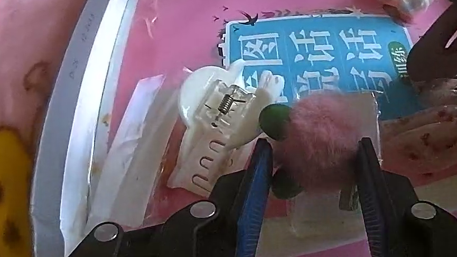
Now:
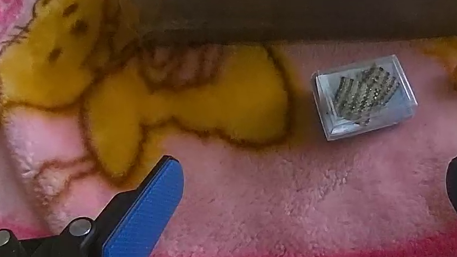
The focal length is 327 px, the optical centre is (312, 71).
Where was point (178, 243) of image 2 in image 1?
out of view
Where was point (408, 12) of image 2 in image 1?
out of view
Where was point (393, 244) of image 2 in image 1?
out of view
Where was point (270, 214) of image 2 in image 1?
out of view
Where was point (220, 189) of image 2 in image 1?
out of view
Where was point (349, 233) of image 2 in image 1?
out of view
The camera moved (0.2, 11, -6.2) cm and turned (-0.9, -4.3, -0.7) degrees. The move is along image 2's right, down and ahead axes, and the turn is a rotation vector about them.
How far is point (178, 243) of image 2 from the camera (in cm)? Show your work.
Same point in image 1: out of view, so can't triangulate
Depth by eye ≈ 12.1 cm
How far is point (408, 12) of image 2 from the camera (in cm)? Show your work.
Same point in image 1: out of view, so can't triangulate
Depth by eye ≈ 17.3 cm
